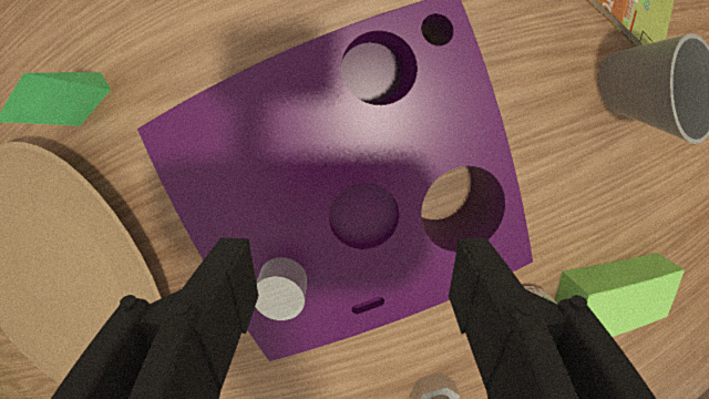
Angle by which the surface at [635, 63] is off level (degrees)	82
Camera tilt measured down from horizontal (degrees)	72
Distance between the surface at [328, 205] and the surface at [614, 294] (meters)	0.25
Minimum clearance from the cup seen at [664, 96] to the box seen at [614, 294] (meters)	0.13
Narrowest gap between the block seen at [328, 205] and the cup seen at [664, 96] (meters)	0.11
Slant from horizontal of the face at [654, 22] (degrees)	0
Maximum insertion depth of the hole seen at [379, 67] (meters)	0.04
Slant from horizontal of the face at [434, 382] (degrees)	90
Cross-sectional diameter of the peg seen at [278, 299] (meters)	0.03
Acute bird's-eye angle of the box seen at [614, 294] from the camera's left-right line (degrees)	1
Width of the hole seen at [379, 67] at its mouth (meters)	0.04
